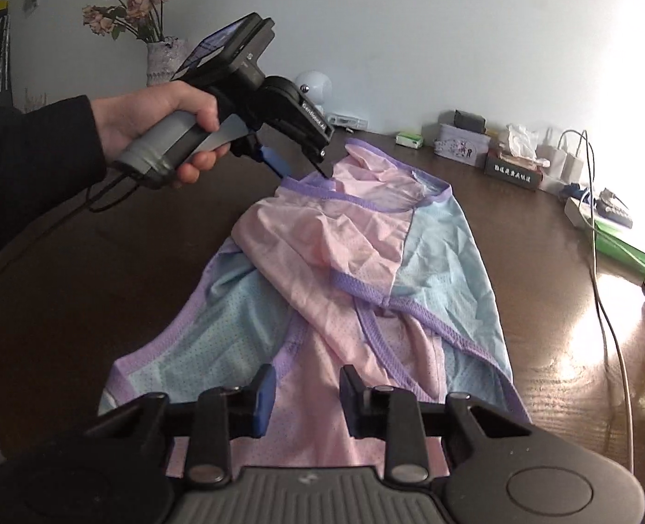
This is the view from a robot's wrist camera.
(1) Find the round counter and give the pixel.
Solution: no round counter in view
(2) Where along the depth axis is the dark brown wooden table seen at <79, 280>, counting from the camera (inches)? Digits only.
Solution: 9.3
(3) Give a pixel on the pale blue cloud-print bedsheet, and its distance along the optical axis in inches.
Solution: can't see any pale blue cloud-print bedsheet
